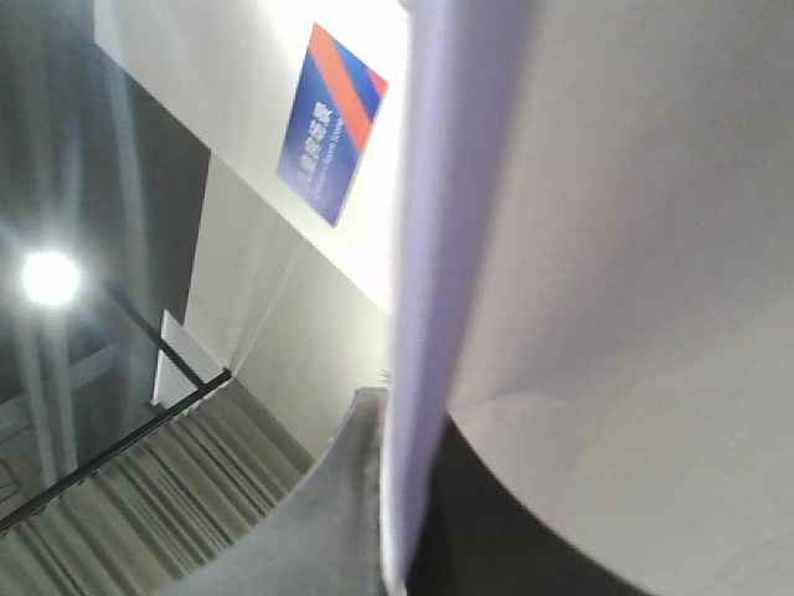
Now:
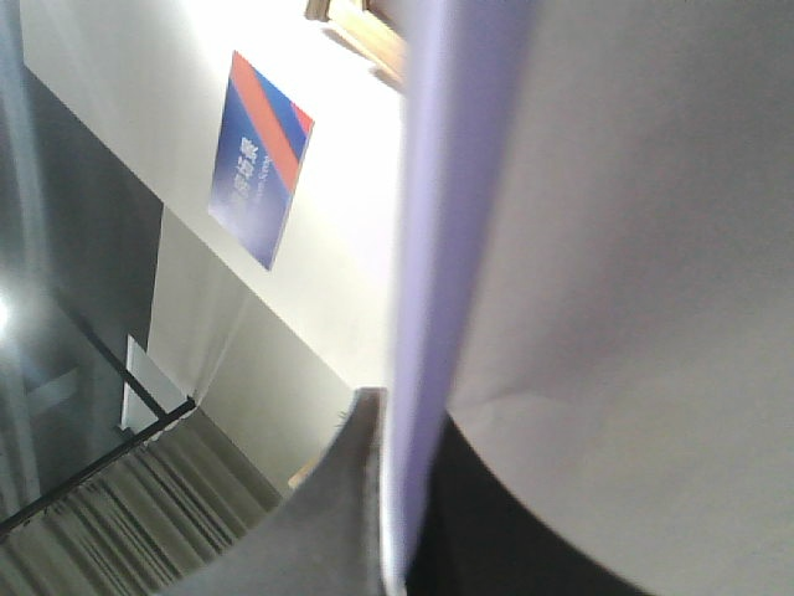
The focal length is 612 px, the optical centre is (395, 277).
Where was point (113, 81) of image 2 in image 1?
[188, 54]
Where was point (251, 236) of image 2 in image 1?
[318, 195]
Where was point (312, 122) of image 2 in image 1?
[386, 84]
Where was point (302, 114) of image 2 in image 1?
[377, 78]
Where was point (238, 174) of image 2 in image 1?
[310, 137]
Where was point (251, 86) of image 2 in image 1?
[329, 55]
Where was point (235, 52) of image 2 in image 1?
[315, 24]
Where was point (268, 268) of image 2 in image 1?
[334, 225]
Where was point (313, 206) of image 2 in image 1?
[382, 163]
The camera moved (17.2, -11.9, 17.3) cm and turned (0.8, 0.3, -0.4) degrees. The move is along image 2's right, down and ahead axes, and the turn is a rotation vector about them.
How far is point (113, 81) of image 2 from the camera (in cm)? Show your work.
In image 1: (188, 54)
Lens distortion: small
Without the rotation = (188, 54) rotated by (-0.8, -0.3, 0.4) degrees = (187, 62)
Parallax in x = 187 - 113 = 74 px
Pixels from centre = 187 - 395 = -208 px
Depth = (focal length · move right - pixels from centre · move ahead) / parallax = (612 · 17.2 - (-208) · 17.3) / 74 = (10526.4 - (-3598.4)) / 74 = 14124.8 / 74 = 190.9 cm
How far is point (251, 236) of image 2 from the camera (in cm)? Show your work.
In image 1: (318, 195)
Lens distortion: small
Without the rotation = (318, 195) rotated by (-0.8, -0.3, 0.4) degrees = (315, 203)
Parallax in x = 315 - 251 = 64 px
Pixels from centre = 315 - 395 = -80 px
Depth = (focal length · move right - pixels from centre · move ahead) / parallax = (612 · 17.2 - (-80) · 17.3) / 64 = (10526.4 - (-1384)) / 64 = 11910.4 / 64 = 186.1 cm
